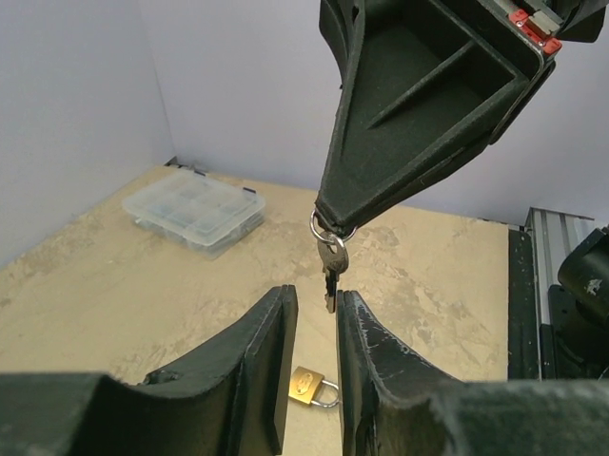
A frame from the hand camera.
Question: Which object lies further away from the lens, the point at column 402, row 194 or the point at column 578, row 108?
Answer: the point at column 578, row 108

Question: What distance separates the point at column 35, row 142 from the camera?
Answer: 64.9 centimetres

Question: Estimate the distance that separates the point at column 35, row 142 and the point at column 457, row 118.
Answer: 69.1 centimetres

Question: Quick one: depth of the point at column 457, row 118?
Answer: 14.0 centimetres

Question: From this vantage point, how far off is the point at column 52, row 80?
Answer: 65.2 centimetres

